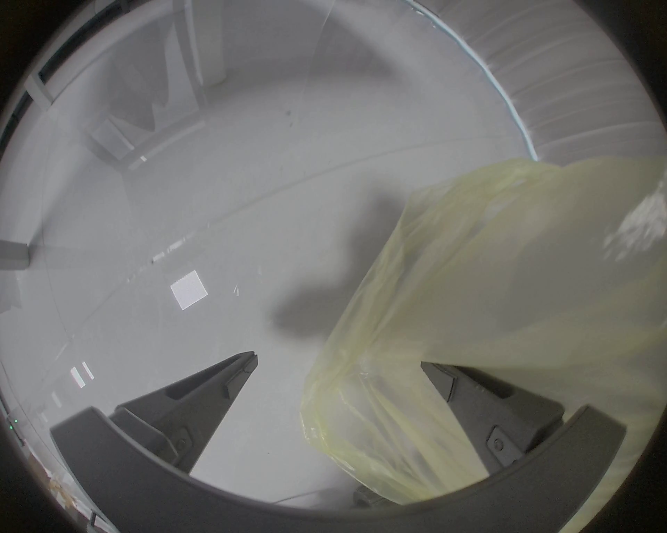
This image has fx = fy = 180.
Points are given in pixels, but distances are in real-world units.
Input: Now find how far point (320, 333) is from point (188, 217).
Output: About 6 in, straight-line.
Input: the depth at point (360, 177)?
Output: It's roughly 7 in from the lens.
Input: If you stretched a string from point (191, 184) straight to point (268, 364), how long would it be?
Output: Around 7 in.
Input: Guess how far point (188, 217) is from the lens.
Output: 5 in, roughly.
Input: Find the depth of point (312, 417).
Output: I'd estimate 6 in.
Input: Find the real distance, not the image one, between point (312, 417) and point (221, 179).
Output: Roughly 9 in.
